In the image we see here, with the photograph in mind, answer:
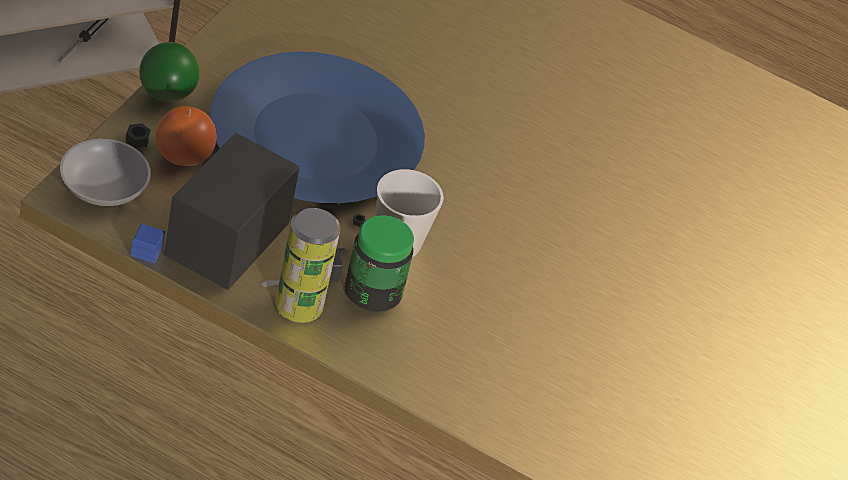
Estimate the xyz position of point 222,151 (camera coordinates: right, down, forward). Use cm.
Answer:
(-22.3, -9.8, 258.5)

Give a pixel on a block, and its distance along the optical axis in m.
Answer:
[148, 243], 2.561 m

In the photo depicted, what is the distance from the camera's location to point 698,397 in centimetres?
258.5

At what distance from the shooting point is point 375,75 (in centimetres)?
282.5

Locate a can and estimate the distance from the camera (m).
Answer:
(307, 265), 2.486 m

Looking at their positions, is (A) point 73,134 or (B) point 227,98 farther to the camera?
(A) point 73,134

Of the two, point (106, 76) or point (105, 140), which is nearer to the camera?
point (105, 140)

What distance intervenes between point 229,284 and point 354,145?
28.4cm

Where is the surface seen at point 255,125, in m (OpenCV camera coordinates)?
(-0.198, -0.135, 2.753)

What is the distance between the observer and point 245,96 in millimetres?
2773

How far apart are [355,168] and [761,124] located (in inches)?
21.19

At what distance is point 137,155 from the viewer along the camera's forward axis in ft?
8.72

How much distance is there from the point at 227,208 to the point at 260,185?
53mm

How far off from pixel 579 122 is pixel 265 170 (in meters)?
0.47

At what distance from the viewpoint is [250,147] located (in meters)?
2.60

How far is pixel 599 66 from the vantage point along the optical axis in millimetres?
2942

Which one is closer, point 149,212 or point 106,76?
point 149,212

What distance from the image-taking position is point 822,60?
14.409ft

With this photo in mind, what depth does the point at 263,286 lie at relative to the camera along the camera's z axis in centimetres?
258.5
